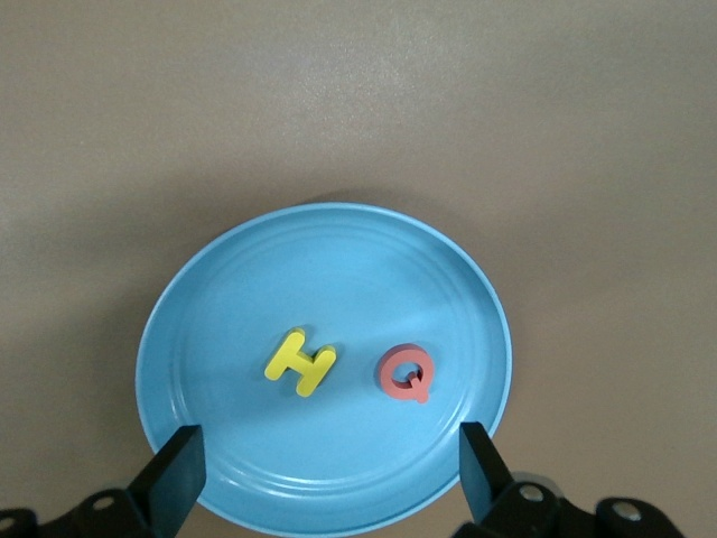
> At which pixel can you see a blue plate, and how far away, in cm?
(202, 325), 22.8 cm
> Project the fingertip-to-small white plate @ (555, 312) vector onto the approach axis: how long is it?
Small white plate not visible
